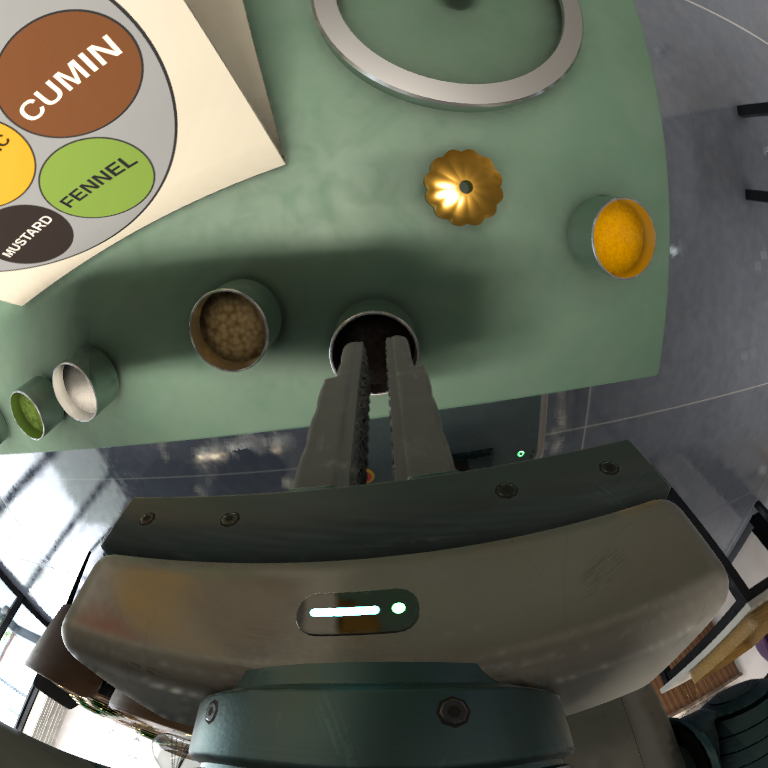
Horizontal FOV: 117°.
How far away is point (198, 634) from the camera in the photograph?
0.152 feet

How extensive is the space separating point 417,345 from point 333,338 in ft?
0.174

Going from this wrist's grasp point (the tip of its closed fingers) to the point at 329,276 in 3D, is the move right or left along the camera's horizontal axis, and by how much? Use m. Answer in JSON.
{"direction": "left", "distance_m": 0.035}

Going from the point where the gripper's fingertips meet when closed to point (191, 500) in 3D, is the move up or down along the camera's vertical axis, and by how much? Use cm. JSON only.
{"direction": "down", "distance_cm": 4.2}

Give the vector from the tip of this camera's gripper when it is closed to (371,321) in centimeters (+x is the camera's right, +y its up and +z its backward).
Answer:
(-0.5, 2.7, -3.5)

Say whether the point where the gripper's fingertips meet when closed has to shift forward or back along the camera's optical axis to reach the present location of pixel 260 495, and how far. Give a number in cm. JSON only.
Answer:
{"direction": "back", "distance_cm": 12.8}

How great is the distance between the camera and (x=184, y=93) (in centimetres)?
12.9

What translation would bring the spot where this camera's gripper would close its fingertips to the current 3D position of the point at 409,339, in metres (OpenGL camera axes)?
(0.020, 0.016, -0.041)

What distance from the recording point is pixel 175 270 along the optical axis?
24.6 cm

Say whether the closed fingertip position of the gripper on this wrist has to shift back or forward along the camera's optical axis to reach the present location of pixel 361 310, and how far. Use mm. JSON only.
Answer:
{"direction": "forward", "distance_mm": 25}

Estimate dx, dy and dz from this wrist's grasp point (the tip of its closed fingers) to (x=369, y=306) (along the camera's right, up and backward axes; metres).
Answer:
(-0.006, 0.036, -0.031)

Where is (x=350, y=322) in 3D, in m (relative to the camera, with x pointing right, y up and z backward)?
(-0.022, 0.040, -0.243)

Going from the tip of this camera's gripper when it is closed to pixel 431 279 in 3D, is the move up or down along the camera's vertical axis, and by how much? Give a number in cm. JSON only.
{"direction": "up", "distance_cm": 6.0}

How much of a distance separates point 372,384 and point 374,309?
57mm

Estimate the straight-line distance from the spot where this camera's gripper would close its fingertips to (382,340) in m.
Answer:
0.042

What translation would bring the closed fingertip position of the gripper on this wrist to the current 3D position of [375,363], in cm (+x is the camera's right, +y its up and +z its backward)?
(-0.2, 0.0, -4.7)

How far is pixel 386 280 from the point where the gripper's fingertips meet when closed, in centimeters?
7.6

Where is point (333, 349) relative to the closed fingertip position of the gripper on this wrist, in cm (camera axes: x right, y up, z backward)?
(-3.0, 0.9, -4.0)

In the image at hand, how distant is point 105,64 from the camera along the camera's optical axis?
0.090 metres
